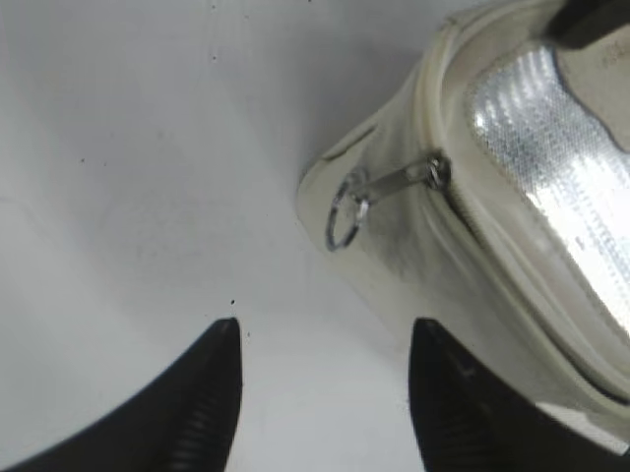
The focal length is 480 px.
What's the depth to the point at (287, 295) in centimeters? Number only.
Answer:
26.1
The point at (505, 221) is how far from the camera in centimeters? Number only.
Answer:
13.4
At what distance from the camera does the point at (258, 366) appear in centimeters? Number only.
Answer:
25.0
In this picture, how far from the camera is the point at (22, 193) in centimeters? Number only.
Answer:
23.6
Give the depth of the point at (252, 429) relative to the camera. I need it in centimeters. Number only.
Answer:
24.4
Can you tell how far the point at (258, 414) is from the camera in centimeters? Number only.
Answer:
24.6
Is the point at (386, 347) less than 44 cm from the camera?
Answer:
Yes.
